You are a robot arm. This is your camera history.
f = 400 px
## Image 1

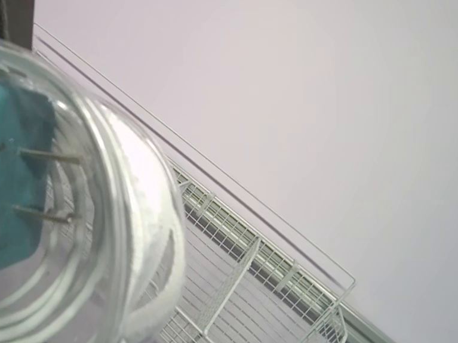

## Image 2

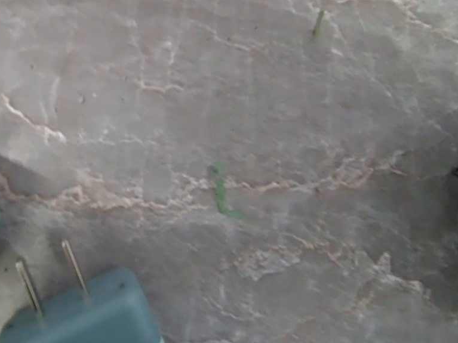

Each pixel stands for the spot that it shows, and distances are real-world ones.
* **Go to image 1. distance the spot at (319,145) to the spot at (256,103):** 87 mm.
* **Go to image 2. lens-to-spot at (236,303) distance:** 135 mm.
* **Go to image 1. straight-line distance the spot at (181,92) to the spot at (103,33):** 151 mm.
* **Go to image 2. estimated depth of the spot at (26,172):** 109 mm.
